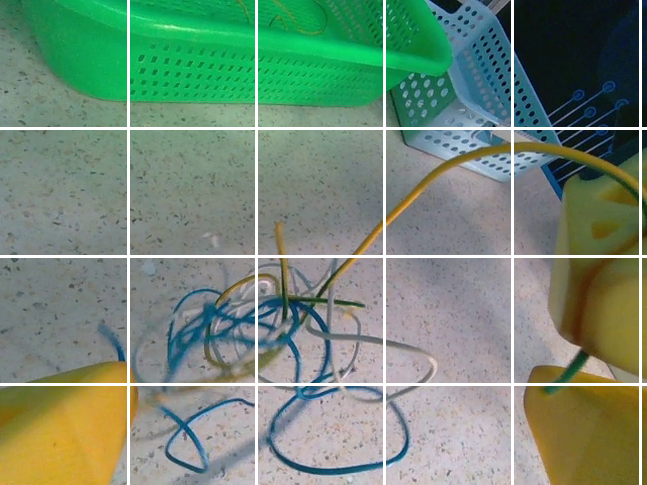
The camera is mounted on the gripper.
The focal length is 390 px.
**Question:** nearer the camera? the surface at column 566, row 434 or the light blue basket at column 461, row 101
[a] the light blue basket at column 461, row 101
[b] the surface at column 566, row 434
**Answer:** [b] the surface at column 566, row 434

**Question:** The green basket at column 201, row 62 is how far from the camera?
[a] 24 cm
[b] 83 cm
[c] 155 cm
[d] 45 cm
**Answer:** [a] 24 cm

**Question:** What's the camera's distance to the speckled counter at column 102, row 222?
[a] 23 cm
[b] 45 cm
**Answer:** [a] 23 cm

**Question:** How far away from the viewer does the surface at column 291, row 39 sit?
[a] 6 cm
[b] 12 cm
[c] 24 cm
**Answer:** [c] 24 cm

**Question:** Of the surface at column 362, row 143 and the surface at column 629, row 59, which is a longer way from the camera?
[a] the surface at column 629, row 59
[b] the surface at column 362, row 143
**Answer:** [a] the surface at column 629, row 59

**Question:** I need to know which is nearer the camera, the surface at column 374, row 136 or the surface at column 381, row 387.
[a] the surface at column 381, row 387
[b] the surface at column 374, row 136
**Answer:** [a] the surface at column 381, row 387

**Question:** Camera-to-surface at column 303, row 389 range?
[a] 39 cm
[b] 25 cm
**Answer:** [b] 25 cm

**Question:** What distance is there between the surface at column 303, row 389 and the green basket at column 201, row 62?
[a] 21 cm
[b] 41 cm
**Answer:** [a] 21 cm

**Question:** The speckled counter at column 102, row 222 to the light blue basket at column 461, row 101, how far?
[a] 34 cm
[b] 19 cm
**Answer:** [a] 34 cm

